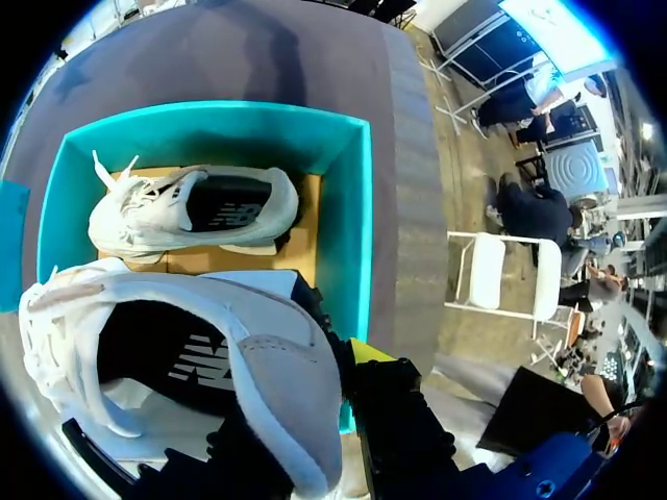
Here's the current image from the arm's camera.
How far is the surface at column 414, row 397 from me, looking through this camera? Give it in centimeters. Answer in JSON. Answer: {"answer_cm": 6.7}
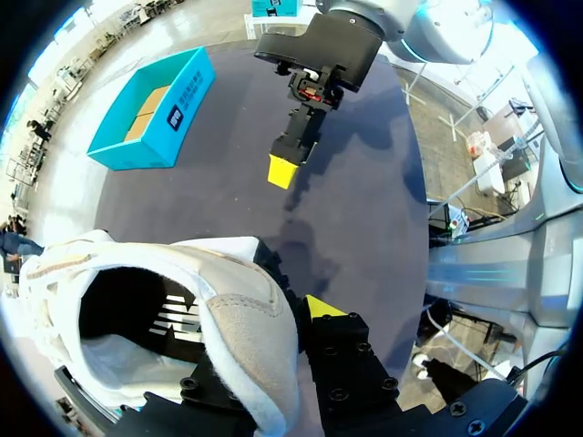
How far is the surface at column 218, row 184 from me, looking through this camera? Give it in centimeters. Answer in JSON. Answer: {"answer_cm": 40.4}
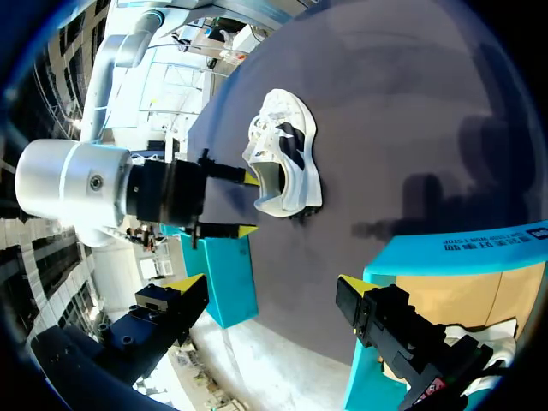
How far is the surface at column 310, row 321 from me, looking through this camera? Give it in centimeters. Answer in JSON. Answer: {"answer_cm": 38.1}
